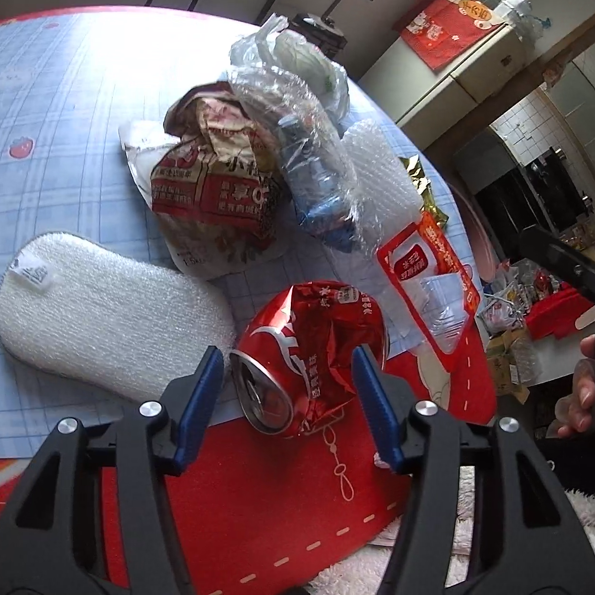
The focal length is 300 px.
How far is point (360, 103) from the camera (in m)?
0.448
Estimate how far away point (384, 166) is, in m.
0.262
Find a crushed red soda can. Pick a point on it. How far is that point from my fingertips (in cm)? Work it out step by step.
Where the fingertips would meet: at (288, 357), depth ≈ 13.1 cm
Crushed red soda can: at (290, 362), depth ≈ 13.8 cm
Ahead = object depth − fingertip depth = 13.8 − 13.1 = 0.7 cm
Right of the fingertips ≈ 0.1 cm
Down from the fingertips ≈ 0.5 cm
Total distance = √(ahead² + right² + down²) = √(0.7² + 0.1² + 0.5²) = 0.9 cm
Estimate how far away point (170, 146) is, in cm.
21.4
